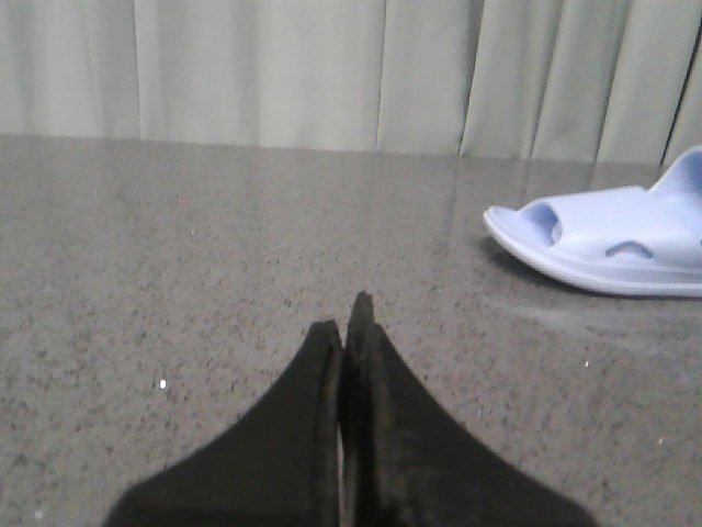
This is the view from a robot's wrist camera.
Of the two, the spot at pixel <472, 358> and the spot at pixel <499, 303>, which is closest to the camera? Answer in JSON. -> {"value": "spot at pixel <472, 358>"}
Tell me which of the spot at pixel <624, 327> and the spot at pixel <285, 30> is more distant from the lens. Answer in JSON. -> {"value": "spot at pixel <285, 30>"}
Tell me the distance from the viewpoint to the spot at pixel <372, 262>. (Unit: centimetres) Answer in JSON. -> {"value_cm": 41.0}
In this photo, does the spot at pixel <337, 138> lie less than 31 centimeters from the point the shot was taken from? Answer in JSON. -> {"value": false}
